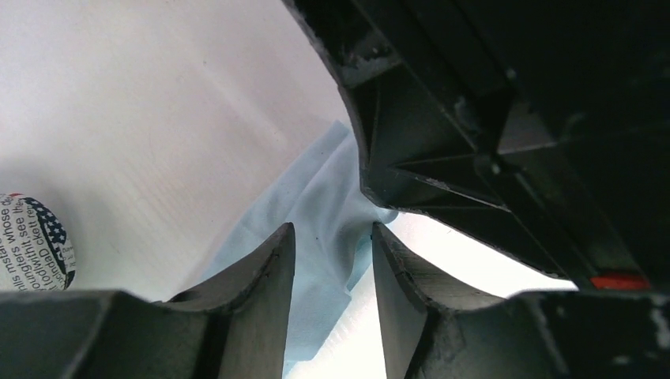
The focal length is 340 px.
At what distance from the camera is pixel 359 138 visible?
9.0cm

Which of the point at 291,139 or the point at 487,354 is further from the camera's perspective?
the point at 291,139

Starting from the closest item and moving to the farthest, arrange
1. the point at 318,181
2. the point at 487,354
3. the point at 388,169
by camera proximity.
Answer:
the point at 487,354 → the point at 388,169 → the point at 318,181

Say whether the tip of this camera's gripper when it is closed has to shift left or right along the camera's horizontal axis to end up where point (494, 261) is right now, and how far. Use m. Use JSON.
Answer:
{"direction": "right", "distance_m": 0.079}

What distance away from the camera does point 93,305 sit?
33 mm

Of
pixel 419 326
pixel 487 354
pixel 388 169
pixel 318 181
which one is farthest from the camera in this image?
pixel 318 181

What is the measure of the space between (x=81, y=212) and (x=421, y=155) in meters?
0.177

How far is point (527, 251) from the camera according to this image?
0.081 meters

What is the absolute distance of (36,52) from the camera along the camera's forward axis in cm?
16.8

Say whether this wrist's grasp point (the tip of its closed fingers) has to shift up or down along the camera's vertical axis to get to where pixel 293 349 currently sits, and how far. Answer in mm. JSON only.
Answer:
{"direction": "down", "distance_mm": 62}

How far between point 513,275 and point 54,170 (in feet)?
0.776

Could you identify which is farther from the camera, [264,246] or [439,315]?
[264,246]

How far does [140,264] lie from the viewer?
0.570 feet

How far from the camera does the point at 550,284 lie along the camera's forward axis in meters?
0.166

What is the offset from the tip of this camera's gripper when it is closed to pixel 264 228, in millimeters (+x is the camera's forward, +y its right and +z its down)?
(19, -34, 1)

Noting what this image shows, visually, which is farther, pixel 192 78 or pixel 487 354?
pixel 192 78

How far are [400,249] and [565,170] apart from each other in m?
0.076

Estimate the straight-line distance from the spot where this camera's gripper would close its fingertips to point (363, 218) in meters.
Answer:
0.019

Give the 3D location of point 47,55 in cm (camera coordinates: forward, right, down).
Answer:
(16.8, -14.5, -6.8)

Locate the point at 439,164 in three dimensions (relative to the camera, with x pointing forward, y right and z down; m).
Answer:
(0.085, 0.025, -0.007)

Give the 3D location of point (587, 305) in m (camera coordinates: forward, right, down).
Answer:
(0.033, 0.024, 0.011)

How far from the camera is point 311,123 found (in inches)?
6.48

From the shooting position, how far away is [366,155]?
101 mm

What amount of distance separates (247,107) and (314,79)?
1.38 inches

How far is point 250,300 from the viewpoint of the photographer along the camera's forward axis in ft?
0.237

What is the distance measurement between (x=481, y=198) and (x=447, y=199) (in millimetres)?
25

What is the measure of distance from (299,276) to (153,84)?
0.392ft
